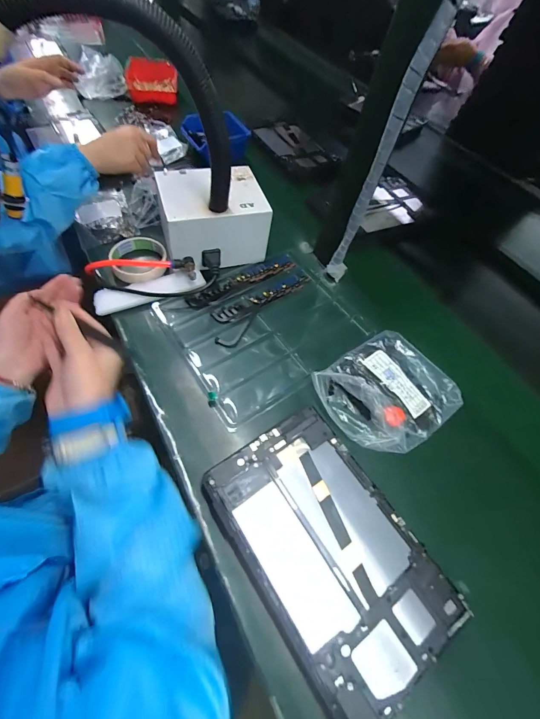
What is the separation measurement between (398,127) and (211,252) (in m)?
0.293

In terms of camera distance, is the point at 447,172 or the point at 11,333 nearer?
the point at 11,333

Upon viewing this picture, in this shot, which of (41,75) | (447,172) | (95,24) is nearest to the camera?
(41,75)

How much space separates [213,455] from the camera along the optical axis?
396 millimetres

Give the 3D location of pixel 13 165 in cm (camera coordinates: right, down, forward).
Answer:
(-28.5, -21.7, 33.9)

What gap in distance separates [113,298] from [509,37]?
1.089m

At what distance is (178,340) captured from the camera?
46.3 cm

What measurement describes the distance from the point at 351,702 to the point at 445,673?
269mm

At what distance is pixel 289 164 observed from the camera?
73.2cm

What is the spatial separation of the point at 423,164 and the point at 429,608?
1.081 meters

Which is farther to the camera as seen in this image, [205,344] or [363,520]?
[205,344]

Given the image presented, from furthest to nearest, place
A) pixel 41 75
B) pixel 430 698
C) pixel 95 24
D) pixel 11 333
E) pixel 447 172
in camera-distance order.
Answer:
pixel 95 24 → pixel 447 172 → pixel 41 75 → pixel 430 698 → pixel 11 333

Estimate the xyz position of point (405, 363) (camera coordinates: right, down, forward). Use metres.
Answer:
(0.196, 0.002, 0.494)

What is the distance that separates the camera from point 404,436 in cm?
43.6

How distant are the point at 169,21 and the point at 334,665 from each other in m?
0.602

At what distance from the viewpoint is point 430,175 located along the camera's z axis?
2.947 ft

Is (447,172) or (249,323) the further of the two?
(447,172)

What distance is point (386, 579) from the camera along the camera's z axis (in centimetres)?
34.3

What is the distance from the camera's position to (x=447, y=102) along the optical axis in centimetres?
127.4

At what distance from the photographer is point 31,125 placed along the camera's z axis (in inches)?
26.85

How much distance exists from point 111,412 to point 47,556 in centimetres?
12.9

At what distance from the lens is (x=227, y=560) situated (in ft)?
1.144

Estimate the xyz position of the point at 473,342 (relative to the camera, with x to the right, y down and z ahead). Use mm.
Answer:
(358, -35, 600)
